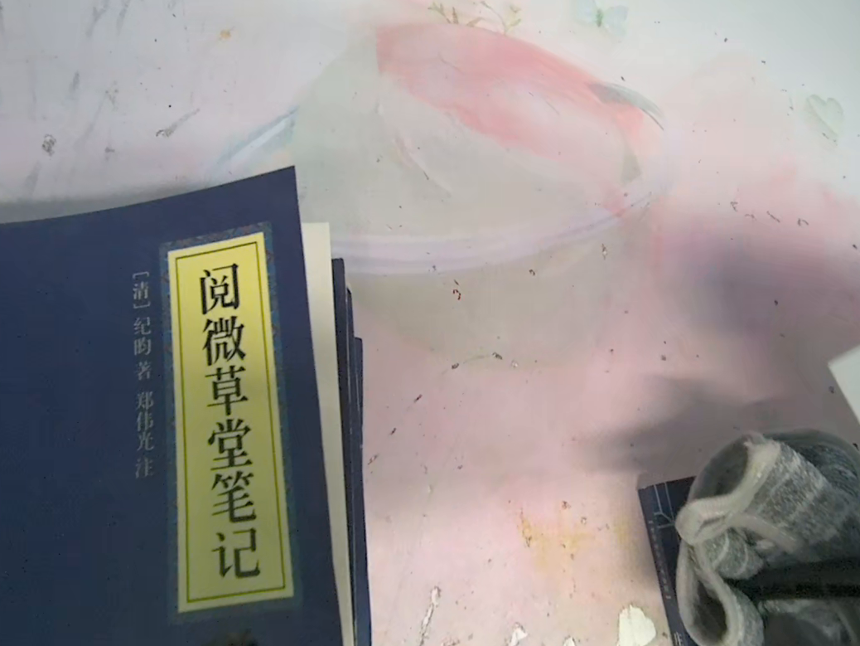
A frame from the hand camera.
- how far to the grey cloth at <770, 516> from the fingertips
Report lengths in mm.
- ~148 millimetres.
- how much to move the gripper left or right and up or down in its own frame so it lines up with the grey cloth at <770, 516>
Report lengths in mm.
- Right: 95 millimetres; down: 68 millimetres.
